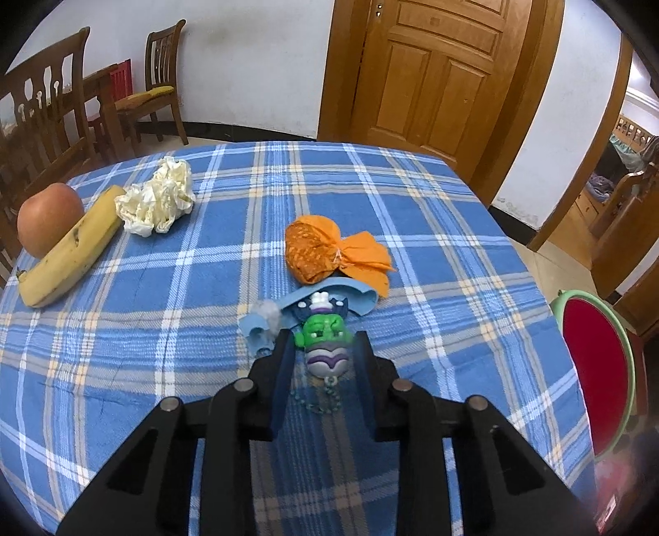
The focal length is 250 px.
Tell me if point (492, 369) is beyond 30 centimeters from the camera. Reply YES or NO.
NO.
